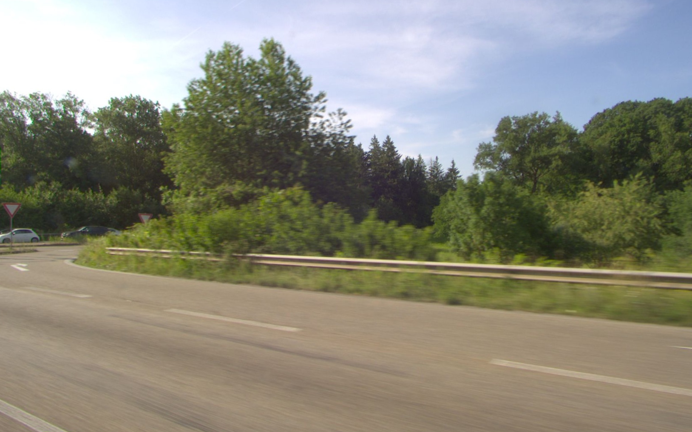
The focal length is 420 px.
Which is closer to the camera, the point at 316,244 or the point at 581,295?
the point at 581,295

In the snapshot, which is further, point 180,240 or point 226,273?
point 180,240

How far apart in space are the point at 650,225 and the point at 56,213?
69.2 metres

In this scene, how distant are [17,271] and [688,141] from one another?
103735mm

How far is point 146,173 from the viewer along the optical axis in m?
74.1

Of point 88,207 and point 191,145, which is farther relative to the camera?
point 88,207

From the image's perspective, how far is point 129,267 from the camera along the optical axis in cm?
1550

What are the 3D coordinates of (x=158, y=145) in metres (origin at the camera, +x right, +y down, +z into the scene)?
(-33.71, -12.15, 73.72)

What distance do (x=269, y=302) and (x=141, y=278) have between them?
20.6 feet

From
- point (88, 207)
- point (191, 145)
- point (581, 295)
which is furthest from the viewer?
point (88, 207)

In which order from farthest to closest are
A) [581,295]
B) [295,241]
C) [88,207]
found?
[88,207] > [295,241] > [581,295]

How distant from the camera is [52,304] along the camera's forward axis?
8197 millimetres

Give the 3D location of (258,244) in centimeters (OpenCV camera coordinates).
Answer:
(-316, 100, 1492)

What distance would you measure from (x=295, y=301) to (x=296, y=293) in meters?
1.28

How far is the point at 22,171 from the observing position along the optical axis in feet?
225

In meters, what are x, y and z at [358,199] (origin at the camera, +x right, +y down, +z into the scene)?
(0.70, -0.87, 23.67)

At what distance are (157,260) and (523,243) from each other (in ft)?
91.2

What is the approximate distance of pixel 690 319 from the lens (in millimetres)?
6991

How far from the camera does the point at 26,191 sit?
5727 cm

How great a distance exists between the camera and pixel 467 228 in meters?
35.5

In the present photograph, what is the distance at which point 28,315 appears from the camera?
23.1ft

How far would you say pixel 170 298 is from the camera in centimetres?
915

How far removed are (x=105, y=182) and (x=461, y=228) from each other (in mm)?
58555
